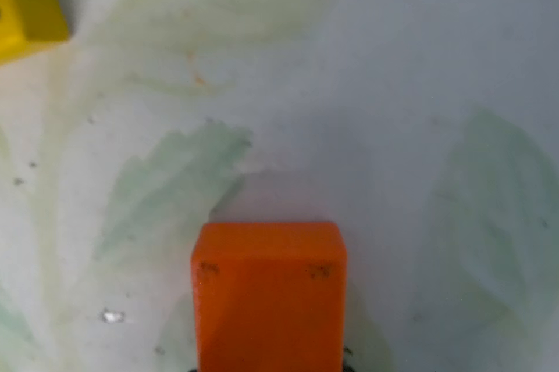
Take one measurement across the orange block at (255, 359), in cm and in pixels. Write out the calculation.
Actual size: about 2.8 cm
Edges: (198, 359), (342, 359)
Size in the image = 342 - 198 = 144 px
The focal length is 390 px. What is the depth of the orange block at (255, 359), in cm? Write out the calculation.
Distance = focal length * actual size / size in the image = 390 * 2.8 / 144 = 7.6 cm
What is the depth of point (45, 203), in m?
0.086
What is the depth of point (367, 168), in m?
0.079
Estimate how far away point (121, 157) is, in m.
0.082
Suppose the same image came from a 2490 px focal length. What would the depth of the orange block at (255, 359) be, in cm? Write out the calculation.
Distance = focal length * actual size / size in the image = 2490 * 2.8 / 144 = 48.4 cm
